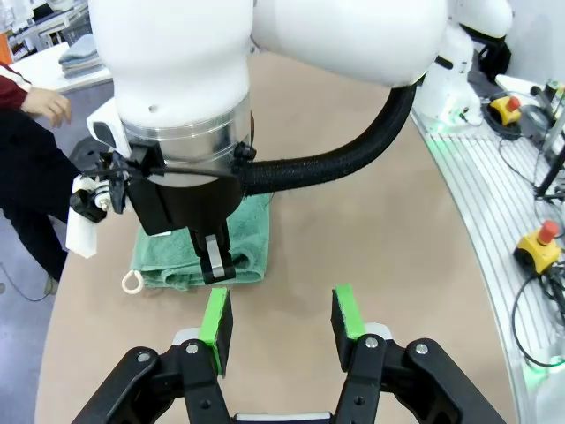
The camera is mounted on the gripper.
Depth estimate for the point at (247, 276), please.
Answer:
0.380 m.
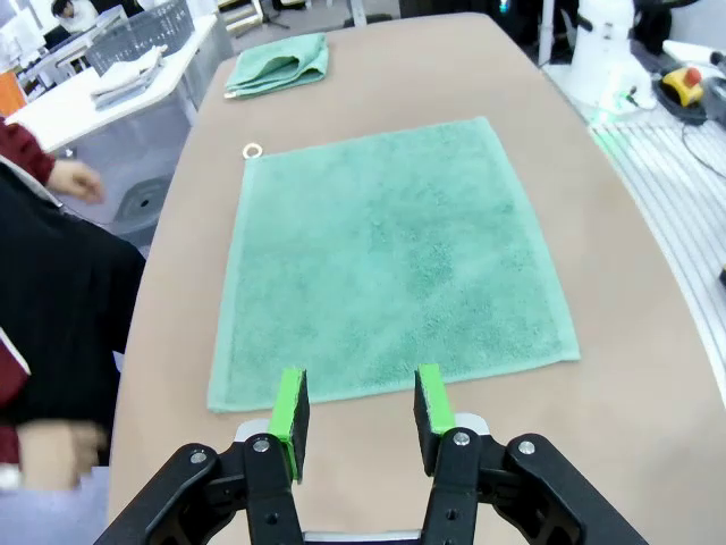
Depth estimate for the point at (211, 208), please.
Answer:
0.506 m.
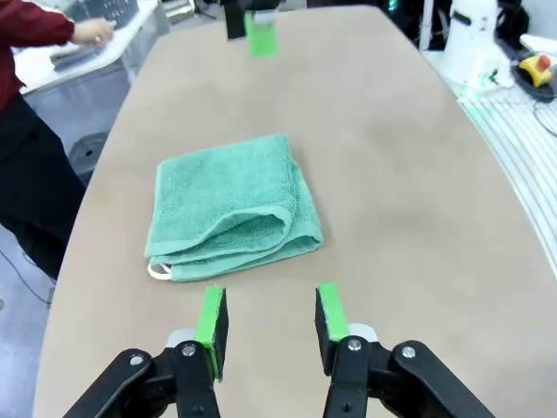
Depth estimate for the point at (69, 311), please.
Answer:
0.337 m.
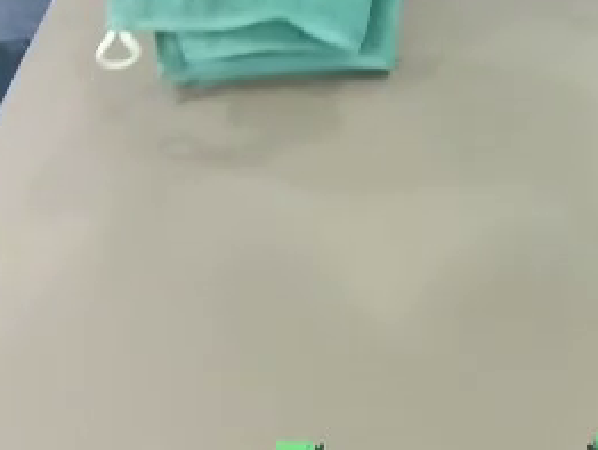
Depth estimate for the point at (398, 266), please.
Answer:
0.440 m.
